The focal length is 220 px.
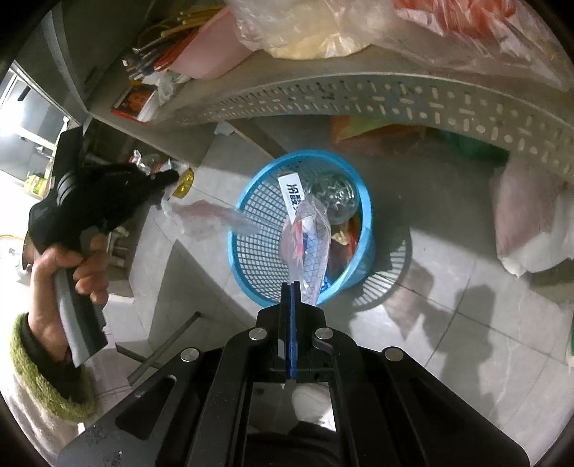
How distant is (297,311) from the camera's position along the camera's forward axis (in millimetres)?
93

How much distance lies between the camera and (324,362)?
0.068 meters

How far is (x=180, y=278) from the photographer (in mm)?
828

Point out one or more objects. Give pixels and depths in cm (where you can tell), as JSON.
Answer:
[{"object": "blue basket", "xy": [251, 259], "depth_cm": 37.3}, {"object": "clear wrapper", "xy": [309, 244]}]

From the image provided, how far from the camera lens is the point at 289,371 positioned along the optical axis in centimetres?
6.6

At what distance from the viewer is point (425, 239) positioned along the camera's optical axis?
0.380m

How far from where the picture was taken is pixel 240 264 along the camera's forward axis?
34.8 cm

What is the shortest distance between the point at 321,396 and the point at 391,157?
0.552 m

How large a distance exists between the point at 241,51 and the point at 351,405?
394mm

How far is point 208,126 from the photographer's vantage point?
0.927 m

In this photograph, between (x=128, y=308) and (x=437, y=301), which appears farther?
(x=128, y=308)

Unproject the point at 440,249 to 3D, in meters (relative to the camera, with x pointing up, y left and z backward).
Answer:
(-0.024, -0.284, -0.360)

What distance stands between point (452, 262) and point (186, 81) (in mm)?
767

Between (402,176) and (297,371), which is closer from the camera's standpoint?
(297,371)

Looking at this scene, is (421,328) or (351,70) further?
(421,328)

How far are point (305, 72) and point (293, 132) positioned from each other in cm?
52.9

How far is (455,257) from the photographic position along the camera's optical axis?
0.340m

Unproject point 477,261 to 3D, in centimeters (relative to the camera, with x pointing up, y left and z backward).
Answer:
(-4.8, -34.9, -31.2)
